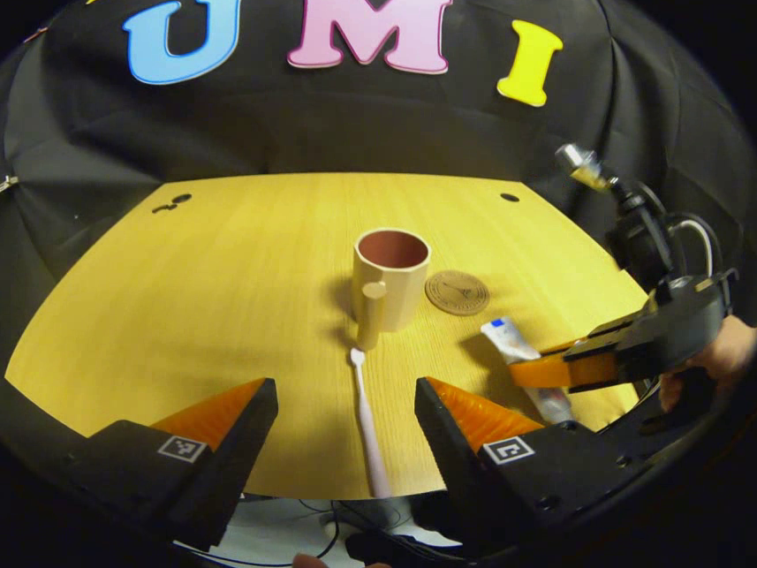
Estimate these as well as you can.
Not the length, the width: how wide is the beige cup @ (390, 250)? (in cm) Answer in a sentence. A gripper closing on the beige cup @ (390, 250) needs an opening of about 7.1cm.
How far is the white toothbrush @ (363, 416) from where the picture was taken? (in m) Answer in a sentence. In this image, the depth of the white toothbrush @ (363, 416) is roughly 0.211m.
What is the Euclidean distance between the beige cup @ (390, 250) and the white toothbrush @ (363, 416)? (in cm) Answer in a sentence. Between the beige cup @ (390, 250) and the white toothbrush @ (363, 416), the distance is 19.6cm.
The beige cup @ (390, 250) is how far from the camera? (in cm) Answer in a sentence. In camera coordinates, the beige cup @ (390, 250) has a depth of 30.9cm.
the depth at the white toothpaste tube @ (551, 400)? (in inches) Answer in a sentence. From the lens, the white toothpaste tube @ (551, 400) is about 7.1in away.
